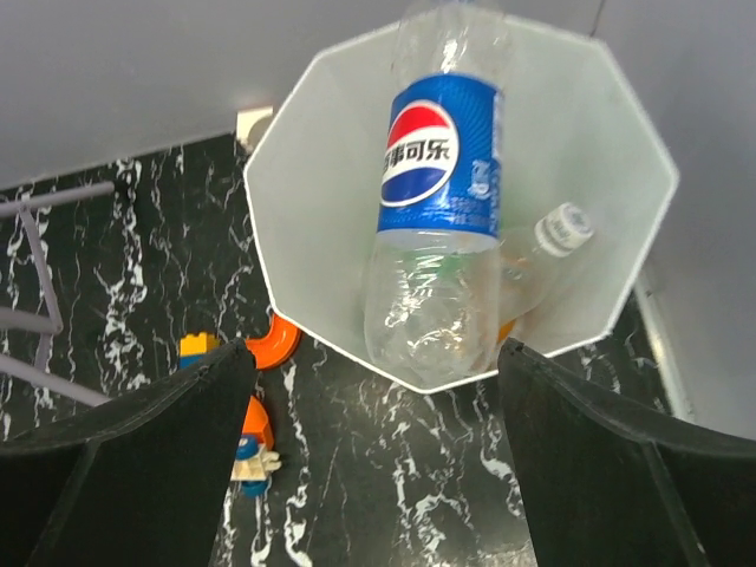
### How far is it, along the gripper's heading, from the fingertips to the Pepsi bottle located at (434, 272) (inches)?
2.8 in

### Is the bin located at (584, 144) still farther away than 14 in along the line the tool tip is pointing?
no

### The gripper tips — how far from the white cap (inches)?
8.1 in

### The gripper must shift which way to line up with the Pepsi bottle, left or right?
right

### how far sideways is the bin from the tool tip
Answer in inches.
right by 5.1 in

